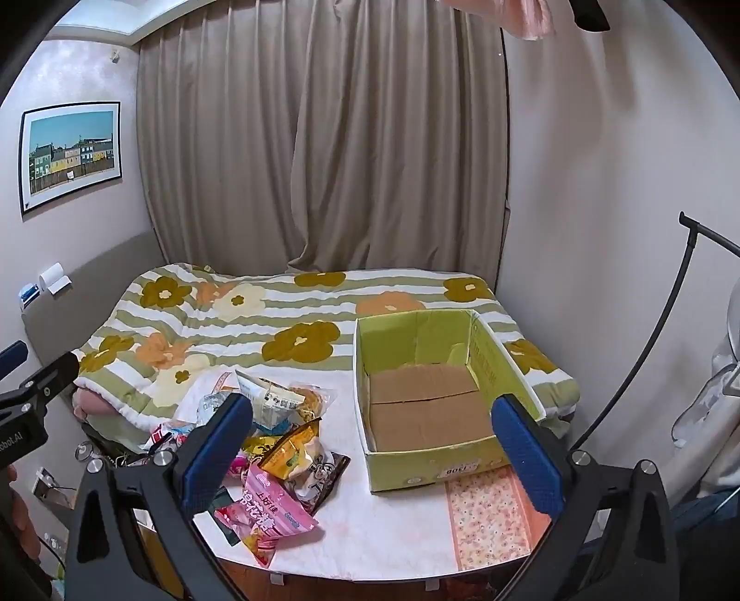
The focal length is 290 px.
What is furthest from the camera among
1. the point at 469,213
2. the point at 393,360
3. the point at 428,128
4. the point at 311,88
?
the point at 469,213

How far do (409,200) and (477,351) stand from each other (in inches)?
45.39

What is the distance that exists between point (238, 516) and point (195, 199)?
1761 mm

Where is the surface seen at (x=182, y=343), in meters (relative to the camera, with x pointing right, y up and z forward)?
(-0.754, -0.121, 0.964)

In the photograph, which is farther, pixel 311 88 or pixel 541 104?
pixel 311 88

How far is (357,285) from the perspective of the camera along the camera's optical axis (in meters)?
1.353

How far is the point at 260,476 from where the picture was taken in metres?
0.294

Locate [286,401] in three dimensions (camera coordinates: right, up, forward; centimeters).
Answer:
(-11.9, -12.6, 38.4)

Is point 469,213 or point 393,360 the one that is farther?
point 469,213

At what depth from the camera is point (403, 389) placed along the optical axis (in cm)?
52.5

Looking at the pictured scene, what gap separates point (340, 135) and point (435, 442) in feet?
4.647

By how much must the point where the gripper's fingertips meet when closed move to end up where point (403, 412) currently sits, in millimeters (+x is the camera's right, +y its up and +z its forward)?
(60, -137, 349)

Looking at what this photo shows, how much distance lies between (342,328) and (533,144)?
4.132 ft

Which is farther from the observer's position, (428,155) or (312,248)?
(312,248)

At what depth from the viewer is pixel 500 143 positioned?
1.247 metres

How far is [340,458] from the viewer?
1.268 feet

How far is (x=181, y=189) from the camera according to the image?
4.327ft

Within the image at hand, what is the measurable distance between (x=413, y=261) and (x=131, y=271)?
1643 mm

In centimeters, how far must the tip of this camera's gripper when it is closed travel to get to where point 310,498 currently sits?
28.1

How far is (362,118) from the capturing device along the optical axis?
47.55 inches

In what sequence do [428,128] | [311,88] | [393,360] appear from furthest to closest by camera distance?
[428,128] → [311,88] → [393,360]

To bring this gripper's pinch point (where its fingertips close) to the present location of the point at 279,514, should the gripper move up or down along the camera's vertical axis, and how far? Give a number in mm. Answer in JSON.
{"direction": "down", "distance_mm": 201}

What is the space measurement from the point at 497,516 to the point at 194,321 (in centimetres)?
128.8

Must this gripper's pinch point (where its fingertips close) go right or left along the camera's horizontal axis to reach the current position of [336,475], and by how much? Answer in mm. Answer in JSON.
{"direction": "left", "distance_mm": 48}

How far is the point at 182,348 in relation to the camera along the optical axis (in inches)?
36.76

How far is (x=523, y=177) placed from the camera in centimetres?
118.9

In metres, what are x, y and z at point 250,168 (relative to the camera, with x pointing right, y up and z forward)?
(-0.663, 0.809, 1.331)
